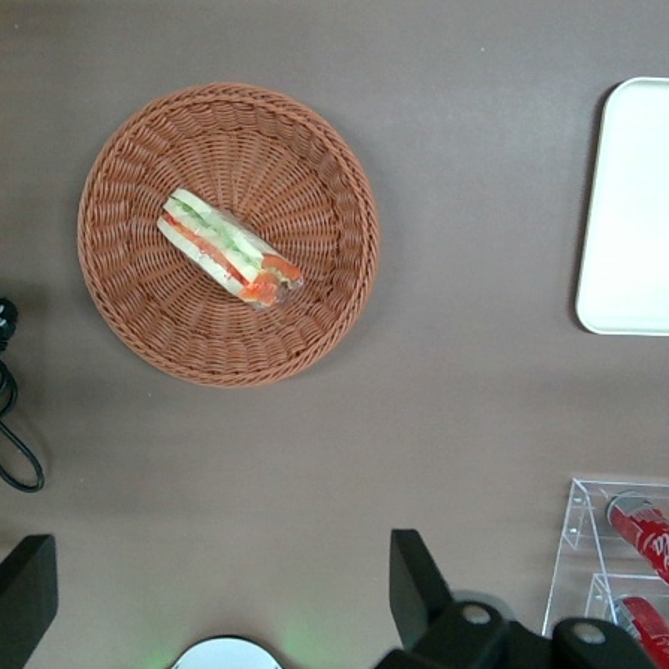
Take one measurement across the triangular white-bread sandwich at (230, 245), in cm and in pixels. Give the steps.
Actual size: about 5.0 cm
Opposite edges: (209, 274), (244, 229)
Size in pixels = sqrt((244 - 209)^2 + (274 - 229)^2) = 57 px
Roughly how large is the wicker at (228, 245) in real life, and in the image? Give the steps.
Actual size: about 29.0 cm
Opposite edges: (228, 84), (228, 386)
Size in pixels = 386 - 84 = 302 px
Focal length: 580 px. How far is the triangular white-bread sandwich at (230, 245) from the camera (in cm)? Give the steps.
Depth = focal length * actual size / size in pixels = 580 * 5.0 / 57 = 50.9 cm
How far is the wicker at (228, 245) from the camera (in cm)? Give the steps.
Depth = focal length * actual size / size in pixels = 580 * 29.0 / 302 = 55.7 cm
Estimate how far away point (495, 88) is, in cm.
58.2
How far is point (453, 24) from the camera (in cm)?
56.9
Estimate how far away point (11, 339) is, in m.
0.63
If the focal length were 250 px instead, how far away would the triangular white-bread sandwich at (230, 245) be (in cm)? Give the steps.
Depth = focal length * actual size / size in pixels = 250 * 5.0 / 57 = 21.9 cm
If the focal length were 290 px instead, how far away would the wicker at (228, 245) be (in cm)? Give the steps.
Depth = focal length * actual size / size in pixels = 290 * 29.0 / 302 = 27.8 cm
